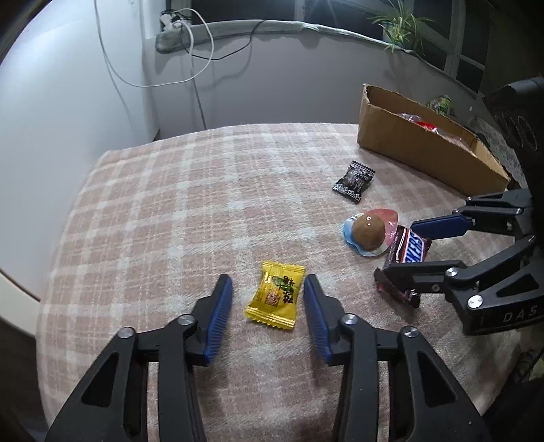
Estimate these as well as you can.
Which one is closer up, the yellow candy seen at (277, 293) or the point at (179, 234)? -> Between the yellow candy seen at (277, 293) and the point at (179, 234), the one that comes first in depth is the yellow candy seen at (277, 293).
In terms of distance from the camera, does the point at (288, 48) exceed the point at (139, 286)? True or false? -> true
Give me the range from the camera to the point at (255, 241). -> The point at (255, 241) appears at a camera distance of 15.0 cm.
